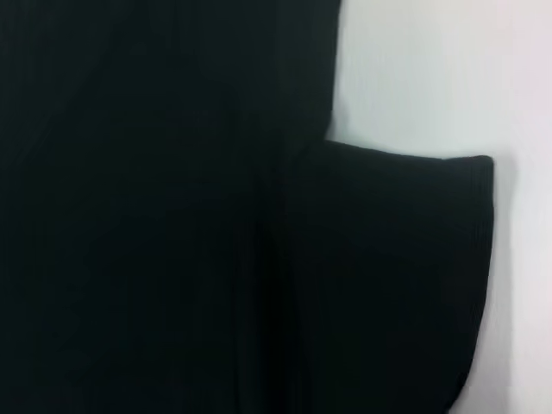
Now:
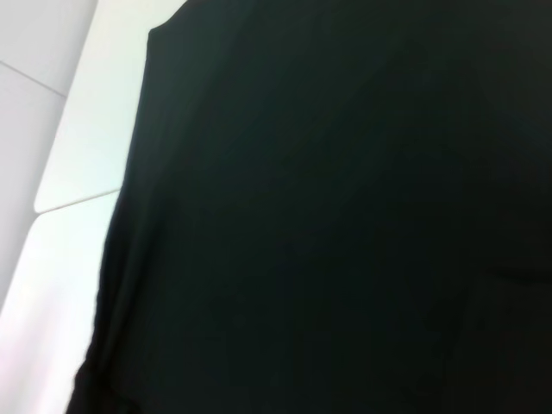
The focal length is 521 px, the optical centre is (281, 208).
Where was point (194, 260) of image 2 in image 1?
out of view
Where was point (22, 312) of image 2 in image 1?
out of view
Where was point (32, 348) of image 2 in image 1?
out of view
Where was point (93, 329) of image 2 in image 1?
out of view
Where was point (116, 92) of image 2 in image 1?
out of view
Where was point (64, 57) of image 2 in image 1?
out of view
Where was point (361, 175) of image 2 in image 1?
[81, 68]
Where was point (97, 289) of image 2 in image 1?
out of view
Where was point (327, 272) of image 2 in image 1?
[45, 165]
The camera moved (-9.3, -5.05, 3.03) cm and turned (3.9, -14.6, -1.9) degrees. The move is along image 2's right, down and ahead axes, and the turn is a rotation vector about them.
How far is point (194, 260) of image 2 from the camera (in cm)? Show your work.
In image 1: out of view, so can't triangulate
Estimated depth ≈ 44.8 cm
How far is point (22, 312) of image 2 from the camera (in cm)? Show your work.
In image 1: out of view, so can't triangulate
Estimated depth ≈ 65.0 cm
